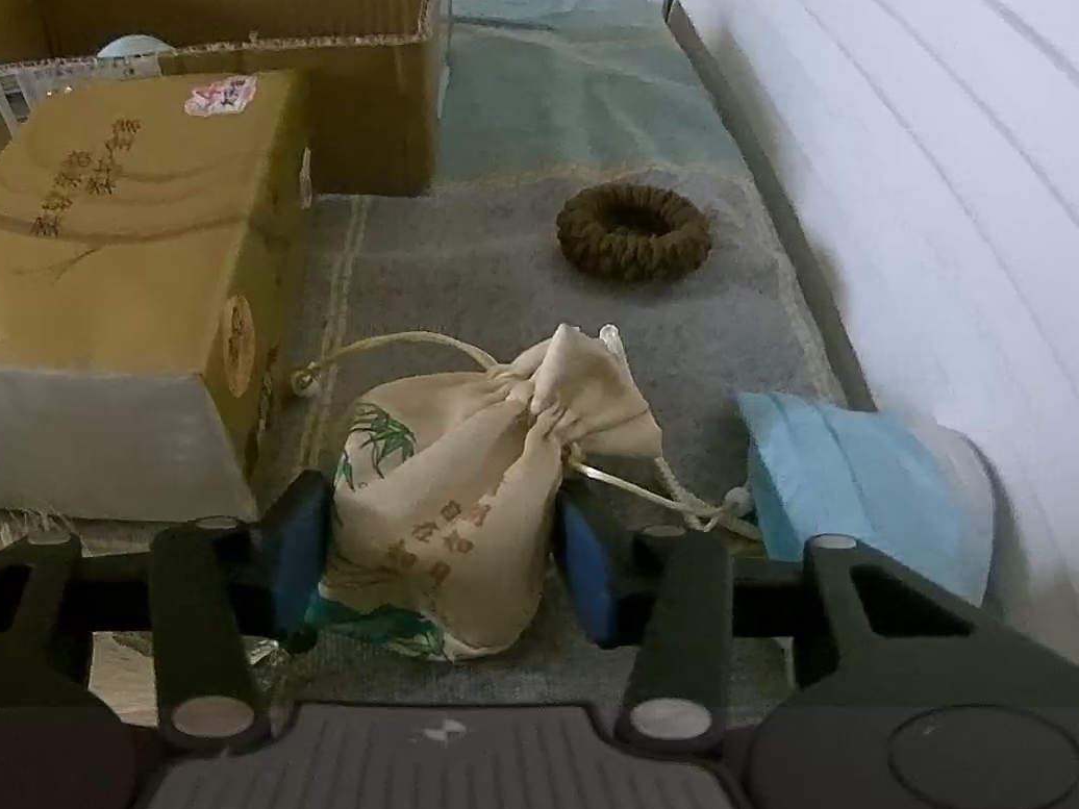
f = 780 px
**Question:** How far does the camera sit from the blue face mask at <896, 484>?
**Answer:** 14.3cm from the camera.

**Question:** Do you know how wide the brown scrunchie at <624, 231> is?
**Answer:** About 4.7cm across.

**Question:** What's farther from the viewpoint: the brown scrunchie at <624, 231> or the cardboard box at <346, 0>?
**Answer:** The cardboard box is the more distant one.

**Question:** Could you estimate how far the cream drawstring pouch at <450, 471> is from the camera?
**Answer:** The depth is 12.8cm.

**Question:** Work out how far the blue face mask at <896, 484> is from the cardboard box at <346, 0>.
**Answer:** The distance is about 31.2cm.

